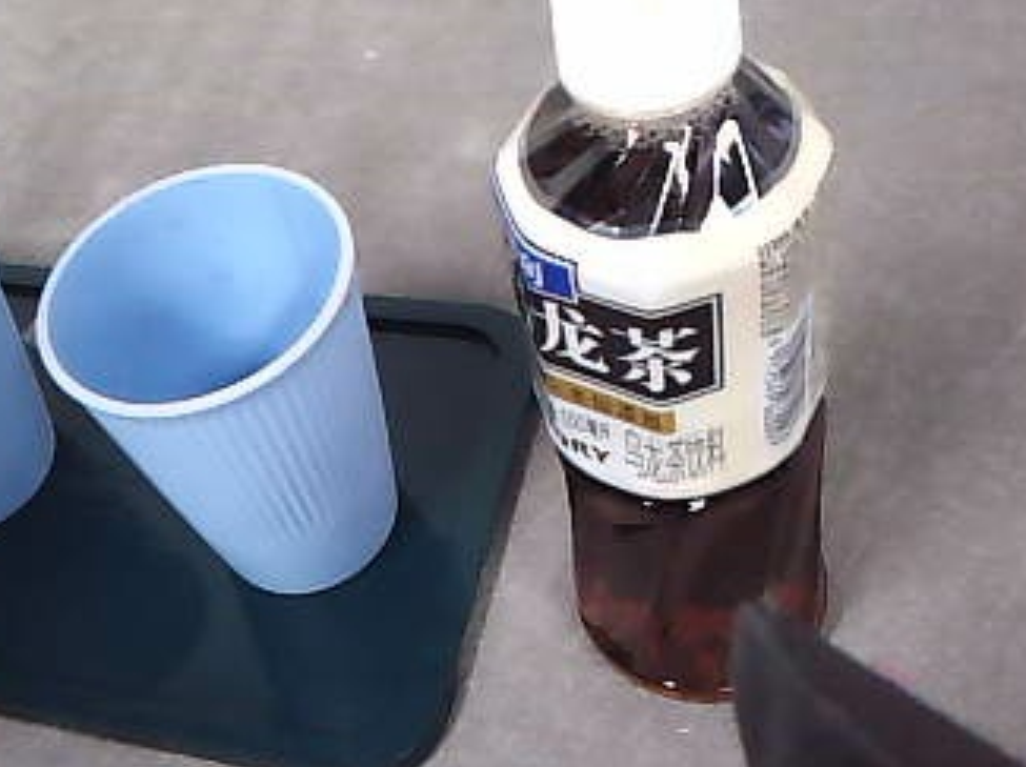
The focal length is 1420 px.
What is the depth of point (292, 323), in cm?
40.0
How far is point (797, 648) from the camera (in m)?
0.110
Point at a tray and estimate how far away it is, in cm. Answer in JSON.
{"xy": [93, 639], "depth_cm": 41.3}
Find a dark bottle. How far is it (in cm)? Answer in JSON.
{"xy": [664, 323], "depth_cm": 25.3}
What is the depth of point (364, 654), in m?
0.390
